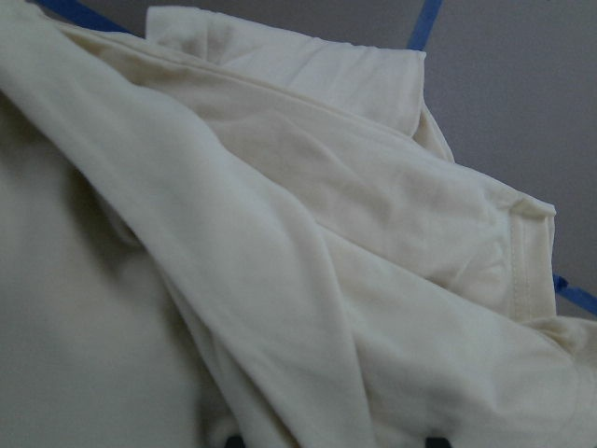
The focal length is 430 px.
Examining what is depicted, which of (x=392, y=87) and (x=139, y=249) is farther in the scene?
(x=392, y=87)

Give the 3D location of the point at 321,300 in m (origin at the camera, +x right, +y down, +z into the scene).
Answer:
(0.007, 0.027, 0.148)

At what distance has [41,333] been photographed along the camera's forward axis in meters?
0.135

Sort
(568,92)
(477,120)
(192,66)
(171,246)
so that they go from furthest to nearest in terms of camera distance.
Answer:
(568,92) → (477,120) → (192,66) → (171,246)

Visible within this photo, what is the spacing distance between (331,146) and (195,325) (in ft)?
0.331

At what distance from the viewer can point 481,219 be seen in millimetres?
221

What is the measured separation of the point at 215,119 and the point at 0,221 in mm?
89

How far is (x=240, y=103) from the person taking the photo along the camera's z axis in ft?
0.620

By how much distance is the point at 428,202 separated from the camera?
0.693 ft

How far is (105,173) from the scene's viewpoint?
0.141 m

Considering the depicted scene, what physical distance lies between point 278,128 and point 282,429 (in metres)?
0.121

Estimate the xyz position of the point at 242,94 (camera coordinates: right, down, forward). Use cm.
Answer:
(-2.5, -5.6, 18.9)

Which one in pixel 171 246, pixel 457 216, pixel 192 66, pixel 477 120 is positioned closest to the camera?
pixel 171 246

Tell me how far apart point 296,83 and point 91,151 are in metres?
0.097

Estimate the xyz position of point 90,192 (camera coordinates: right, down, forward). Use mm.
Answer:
(-76, -11, 156)

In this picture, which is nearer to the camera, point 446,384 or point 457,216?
point 446,384

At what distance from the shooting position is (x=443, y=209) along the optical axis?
214 mm

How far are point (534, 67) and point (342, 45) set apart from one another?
140 millimetres

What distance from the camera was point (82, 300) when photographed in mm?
141

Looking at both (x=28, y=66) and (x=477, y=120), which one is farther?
(x=477, y=120)

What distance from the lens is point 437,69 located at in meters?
0.250

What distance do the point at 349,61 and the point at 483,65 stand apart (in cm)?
9.9

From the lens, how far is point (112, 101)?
0.147 m
